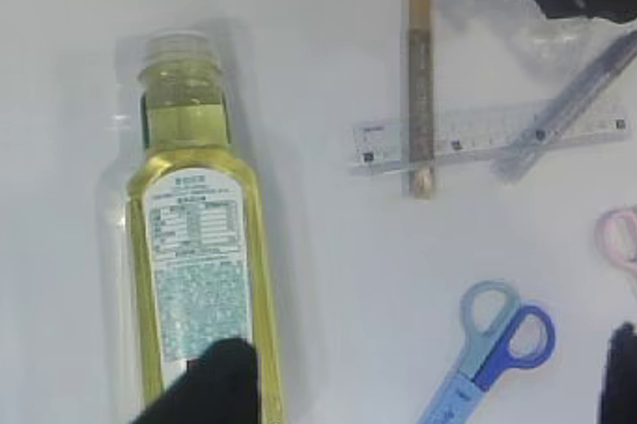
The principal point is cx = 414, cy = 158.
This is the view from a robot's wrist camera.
In millimetres, how far is the blue scissors from the fingertips along x, y and z, given camera axes x right, y down, z forward? Positive values mean it lies in that axis's positive direction from the fingertips.
(35, 73, 359)
Estimate the bottle's position minus the fingertip point, component-wise along the camera axes x right, y down, z forward, in millimetres.
(-97, 17, 285)
